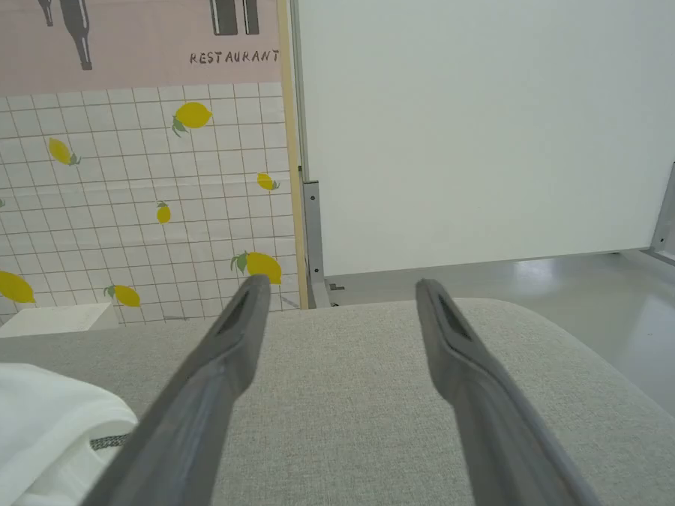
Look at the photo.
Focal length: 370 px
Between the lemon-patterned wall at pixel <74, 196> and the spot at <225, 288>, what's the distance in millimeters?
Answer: 377
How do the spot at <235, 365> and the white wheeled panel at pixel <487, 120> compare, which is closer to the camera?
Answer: spot at <235, 365>
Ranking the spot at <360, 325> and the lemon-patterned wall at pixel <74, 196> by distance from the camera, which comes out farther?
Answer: lemon-patterned wall at pixel <74, 196>
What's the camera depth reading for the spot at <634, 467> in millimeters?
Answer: 235
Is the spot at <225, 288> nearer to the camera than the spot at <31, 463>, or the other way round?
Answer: spot at <31, 463>
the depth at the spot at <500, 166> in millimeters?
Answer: 1036
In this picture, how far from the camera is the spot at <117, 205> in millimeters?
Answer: 782
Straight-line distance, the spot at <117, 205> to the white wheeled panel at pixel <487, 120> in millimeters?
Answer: 927
